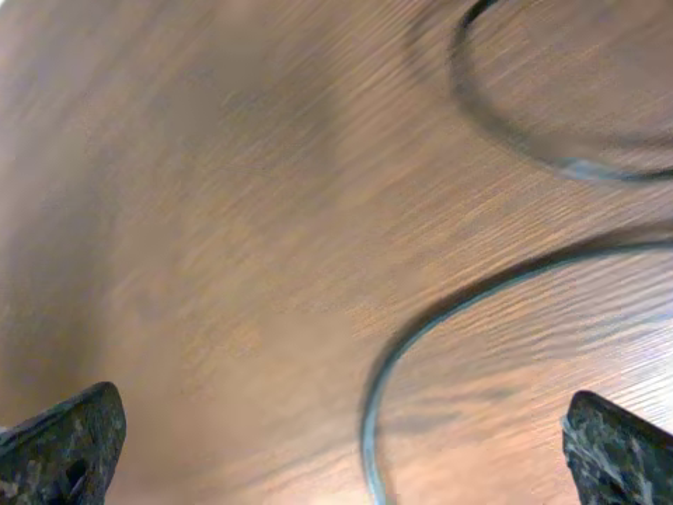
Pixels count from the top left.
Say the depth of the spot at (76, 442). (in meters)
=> Around 0.079 m.
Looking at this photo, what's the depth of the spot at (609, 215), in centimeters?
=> Close to 22.1 cm.
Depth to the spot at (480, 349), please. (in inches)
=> Roughly 9.9 in from the viewpoint.
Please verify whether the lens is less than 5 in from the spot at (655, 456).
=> yes
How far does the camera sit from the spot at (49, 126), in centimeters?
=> Around 35.3 cm.
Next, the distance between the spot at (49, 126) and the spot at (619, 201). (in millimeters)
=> 390 mm
